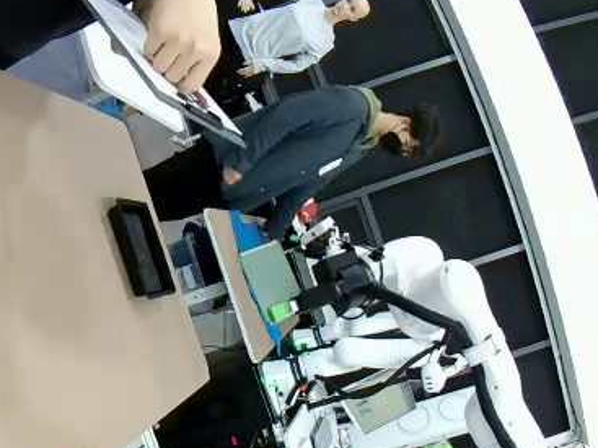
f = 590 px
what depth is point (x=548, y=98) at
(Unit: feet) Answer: 14.6 feet, roughly.
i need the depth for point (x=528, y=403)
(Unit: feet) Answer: 15.9 feet or so.
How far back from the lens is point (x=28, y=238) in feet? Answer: 2.4 feet from the camera.
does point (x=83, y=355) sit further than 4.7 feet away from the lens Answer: no
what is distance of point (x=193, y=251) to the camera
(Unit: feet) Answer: Approximately 7.8 feet.
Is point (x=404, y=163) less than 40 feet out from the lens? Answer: yes
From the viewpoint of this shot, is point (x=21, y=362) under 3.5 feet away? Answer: yes
